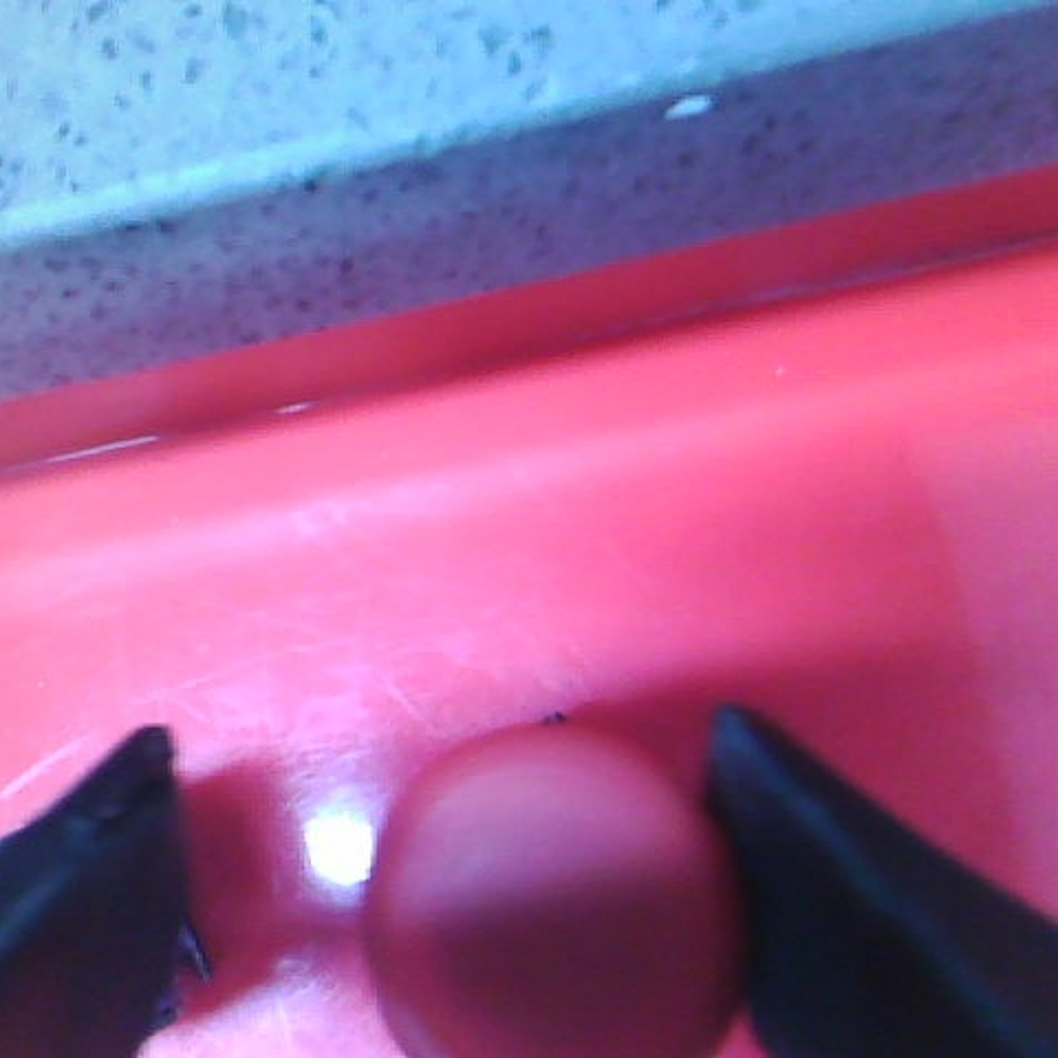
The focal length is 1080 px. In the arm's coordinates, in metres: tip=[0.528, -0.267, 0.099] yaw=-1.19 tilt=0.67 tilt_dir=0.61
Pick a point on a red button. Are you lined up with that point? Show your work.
Red button: at (554, 895)
Spot straight below the gripper: (457, 799)
Error right in the image ≈ 0.012 m
Error up in the image ≈ -0.009 m
Image right, in the arm's axes = (cos(yaw), sin(yaw)) = (cos(-1.19), sin(-1.19)) = (0.372, -0.928)
Image up, in the arm's axes = (-sin(yaw), cos(yaw)) = (0.928, 0.372)
Move = error right × image right + error up × image up = 0.012 × (0.372, -0.928) + (-0.009) × (0.928, 0.372) = (-0.004, -0.014) m
New position = tip + move = (0.528, -0.267) + (-0.004, -0.014) = (0.524, -0.281) m
Length of the move = √((-0.004)² + (-0.014)²) = 0.015 m
Lined up (within 0.02 m)? 0.015 < 0.02, so yes
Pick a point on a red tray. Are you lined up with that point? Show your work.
Red tray: at (510, 530)
Spot straight below the gripper: (457, 799)
Error right in the image ≈ 0.000 m
Error up in the image ≈ 0.048 m
Image right, in the arm's axes = (cos(yaw), sin(yaw)) = (cos(-1.19), sin(-1.19)) = (0.372, -0.928)
Image up, in the arm's axes = (-sin(yaw), cos(yaw)) = (0.928, 0.372)
Move = error right × image right + error up × image up = 0.000 × (0.372, -0.928) + 0.048 × (0.928, 0.372) = (0.045, 0.018) m
New position = tip + move = (0.528, -0.267) + (0.045, 0.018) = (0.573, -0.249) m
Length of the move = √(0.045² + 0.018²) = 0.048 m
Lined up (within 0.02 m)? 0.048 ≥ 0.02, so no
